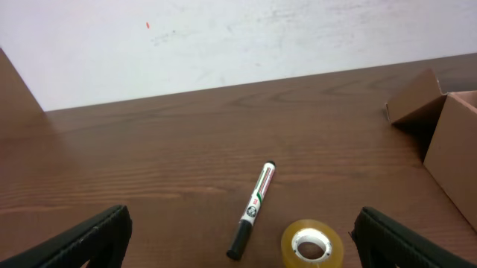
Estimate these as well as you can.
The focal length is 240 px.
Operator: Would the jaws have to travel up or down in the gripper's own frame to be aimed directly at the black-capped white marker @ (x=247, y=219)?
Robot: Down
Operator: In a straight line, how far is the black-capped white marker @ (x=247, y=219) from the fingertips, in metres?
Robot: 0.175 metres
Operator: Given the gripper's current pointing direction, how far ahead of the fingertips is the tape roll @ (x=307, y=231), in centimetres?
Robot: 9.7 centimetres
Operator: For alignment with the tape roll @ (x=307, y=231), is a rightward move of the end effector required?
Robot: Yes
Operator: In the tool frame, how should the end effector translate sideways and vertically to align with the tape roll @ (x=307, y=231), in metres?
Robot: 0.066 metres to the right, then 0.114 metres down
